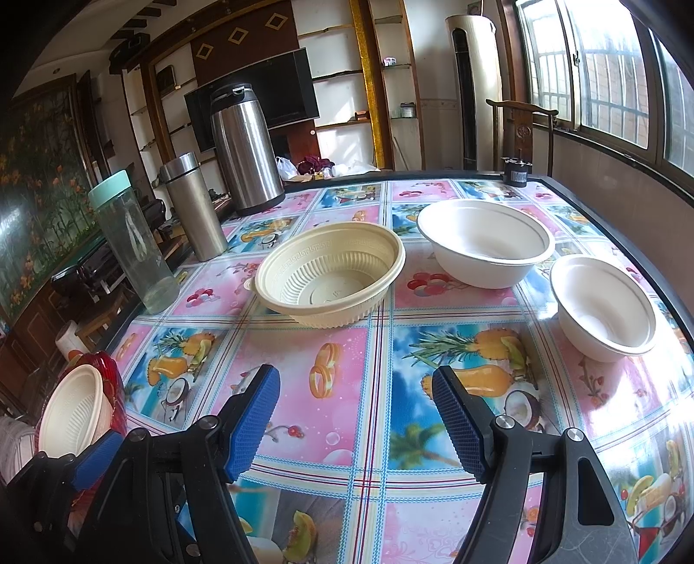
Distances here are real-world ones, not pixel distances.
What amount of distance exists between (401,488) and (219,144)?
641 millimetres

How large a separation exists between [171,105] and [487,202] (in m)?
3.18

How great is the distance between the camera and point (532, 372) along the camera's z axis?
0.566 feet

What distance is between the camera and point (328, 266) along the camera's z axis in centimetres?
31.3

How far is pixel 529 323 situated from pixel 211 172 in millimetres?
3033

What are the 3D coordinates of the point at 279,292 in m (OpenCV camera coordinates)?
(-0.075, -0.006, 0.262)

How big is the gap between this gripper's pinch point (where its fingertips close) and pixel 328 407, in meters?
0.07

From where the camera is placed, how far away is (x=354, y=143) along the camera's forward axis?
211.8cm

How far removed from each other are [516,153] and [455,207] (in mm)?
1483

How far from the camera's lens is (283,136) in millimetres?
2072

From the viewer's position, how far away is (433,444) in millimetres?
151

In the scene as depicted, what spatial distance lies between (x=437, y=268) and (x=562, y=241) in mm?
220

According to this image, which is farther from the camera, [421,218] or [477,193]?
[477,193]

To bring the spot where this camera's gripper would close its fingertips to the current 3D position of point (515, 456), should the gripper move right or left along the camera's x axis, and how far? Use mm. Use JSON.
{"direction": "right", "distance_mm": 43}

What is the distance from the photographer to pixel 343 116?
1945 mm

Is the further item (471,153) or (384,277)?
(471,153)

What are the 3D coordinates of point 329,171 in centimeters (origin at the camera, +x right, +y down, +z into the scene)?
(-21.4, -112.0, 215.1)

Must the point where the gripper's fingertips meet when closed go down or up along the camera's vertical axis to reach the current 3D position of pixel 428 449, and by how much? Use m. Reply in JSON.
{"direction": "down", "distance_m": 0.061}

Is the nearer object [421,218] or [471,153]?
[421,218]

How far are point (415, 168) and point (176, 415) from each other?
7.864 ft

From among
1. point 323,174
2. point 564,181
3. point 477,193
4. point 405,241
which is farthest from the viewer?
point 323,174

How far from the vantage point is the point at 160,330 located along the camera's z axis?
28.5 centimetres

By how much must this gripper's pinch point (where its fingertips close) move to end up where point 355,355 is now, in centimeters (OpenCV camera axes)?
(0.0, 1.1, 8.8)

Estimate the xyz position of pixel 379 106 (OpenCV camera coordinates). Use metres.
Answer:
(0.209, -1.605, 1.802)

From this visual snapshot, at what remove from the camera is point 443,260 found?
0.25 meters

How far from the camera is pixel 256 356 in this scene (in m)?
0.23

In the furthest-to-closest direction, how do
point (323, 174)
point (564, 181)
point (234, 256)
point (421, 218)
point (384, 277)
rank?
point (323, 174), point (564, 181), point (234, 256), point (421, 218), point (384, 277)
